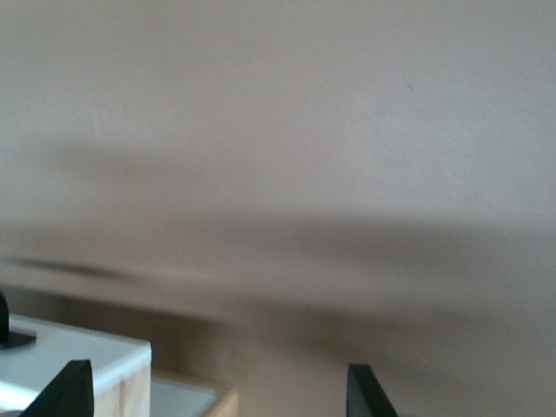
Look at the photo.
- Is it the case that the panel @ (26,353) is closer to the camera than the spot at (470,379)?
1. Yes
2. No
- 1.
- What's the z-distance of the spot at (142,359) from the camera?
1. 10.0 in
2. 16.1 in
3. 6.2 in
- 1.
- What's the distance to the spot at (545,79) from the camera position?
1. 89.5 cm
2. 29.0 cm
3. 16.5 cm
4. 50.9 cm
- 2.
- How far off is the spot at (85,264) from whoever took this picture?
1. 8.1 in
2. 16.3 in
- 2.
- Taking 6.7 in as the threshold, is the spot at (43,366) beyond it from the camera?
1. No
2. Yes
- 2.
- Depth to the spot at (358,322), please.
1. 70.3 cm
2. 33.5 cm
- 2.
